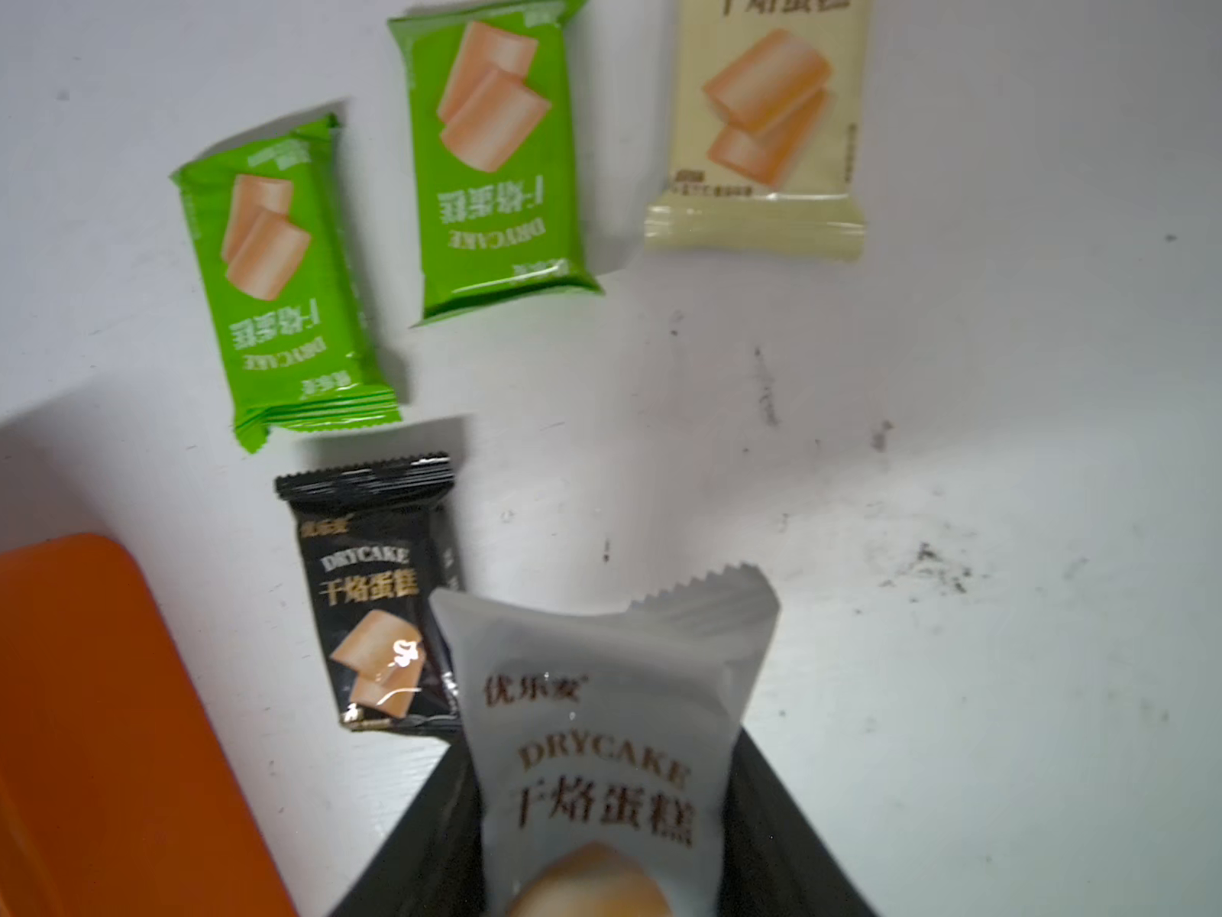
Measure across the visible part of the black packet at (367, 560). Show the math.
Physical span ≈ 7.8 cm
Edge pixels: (365, 462), (372, 730)
Span in the image = sqrt((372 - 365)^2 + (730 - 462)^2) = 268 px
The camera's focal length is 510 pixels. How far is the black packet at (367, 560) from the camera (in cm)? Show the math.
Depth = focal length * physical span / span in the image = 510 * 7.8 / 268 = 14.8 cm
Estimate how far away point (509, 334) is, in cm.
15.1
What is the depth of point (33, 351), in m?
0.174
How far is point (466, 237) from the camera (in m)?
0.136
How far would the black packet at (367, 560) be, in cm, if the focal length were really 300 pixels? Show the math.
Depth = focal length * physical span / span in the image = 300 * 7.8 / 268 = 8.7 cm
